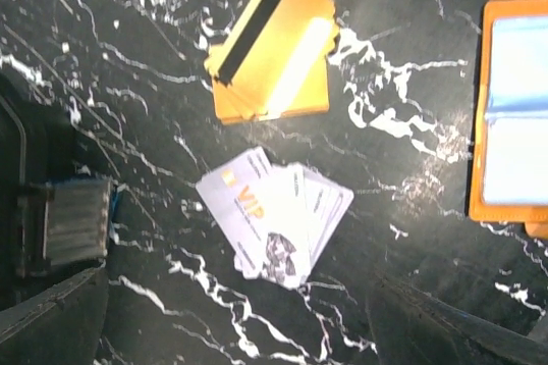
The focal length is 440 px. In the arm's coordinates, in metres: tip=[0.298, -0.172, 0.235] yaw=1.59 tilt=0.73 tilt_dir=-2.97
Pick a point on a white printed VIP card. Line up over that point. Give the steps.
White printed VIP card: at (225, 189)
Spot straight below the gripper: (272, 208)
Gap right in the image ~ -0.038 m
Gap up in the image ~ 0.015 m
Image right, in the arm's axes = (cos(yaw), sin(yaw)) = (cos(1.59), sin(1.59)) = (-0.019, 1.000)
Image up, in the arm's axes = (-sin(yaw), cos(yaw)) = (-1.000, -0.019)
Move = gap right * image right + gap up * image up = -0.038 * (-0.019, 1.000) + 0.015 * (-1.000, -0.019) = (-0.014, -0.038) m
Goal = tip + move = (0.298, -0.172) + (-0.014, -0.038) = (0.284, -0.210) m
Length of the move = sqrt((-0.014)**2 + (-0.038)**2) = 0.040 m
Already lined up (within 0.02 m)? 0.040 >= 0.02, so no
